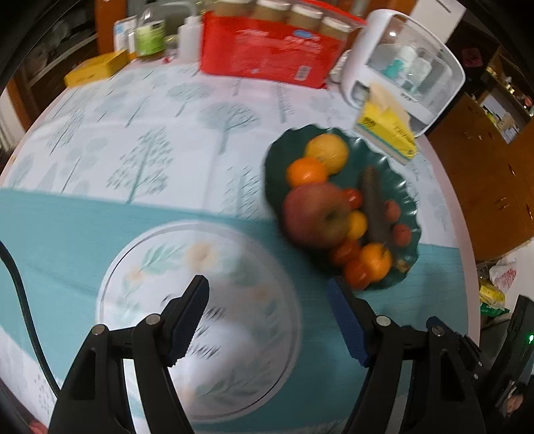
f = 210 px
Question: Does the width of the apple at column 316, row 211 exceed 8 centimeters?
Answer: no

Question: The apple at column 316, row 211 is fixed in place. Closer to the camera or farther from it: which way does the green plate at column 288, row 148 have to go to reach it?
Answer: closer

